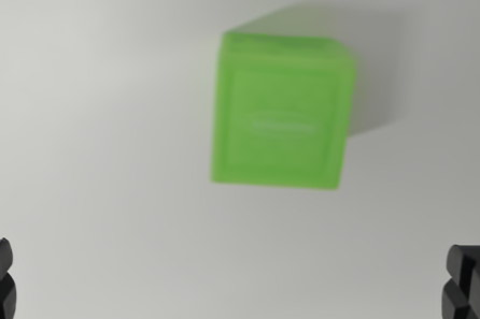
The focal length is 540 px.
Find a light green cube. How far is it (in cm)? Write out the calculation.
Pixel: (283, 96)
Opposite edges: (216, 106), (349, 114)
Apparent size = √((349 - 216)² + (114 - 106)²) = 133 px
Physical size ≈ 5.1 cm
Depth = focal length · physical size / apparent size = 540 · 5.1 / 133 = 20.7 cm
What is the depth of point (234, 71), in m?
0.206
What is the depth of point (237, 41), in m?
0.235
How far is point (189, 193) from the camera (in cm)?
27.9
